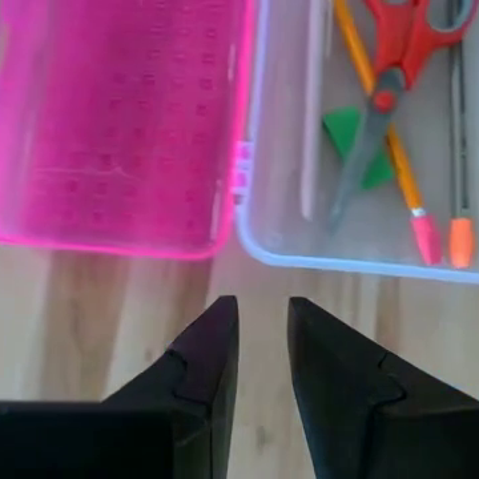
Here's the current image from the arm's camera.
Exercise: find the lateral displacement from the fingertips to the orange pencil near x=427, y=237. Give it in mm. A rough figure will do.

91 mm right.

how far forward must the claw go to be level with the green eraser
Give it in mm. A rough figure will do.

About 152 mm.

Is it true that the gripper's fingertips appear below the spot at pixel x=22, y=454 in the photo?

No.

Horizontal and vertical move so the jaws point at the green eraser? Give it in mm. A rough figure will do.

51 mm right; 38 mm up.

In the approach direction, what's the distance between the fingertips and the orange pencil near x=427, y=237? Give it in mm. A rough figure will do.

About 114 mm.

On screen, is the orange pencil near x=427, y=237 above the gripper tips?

Yes.

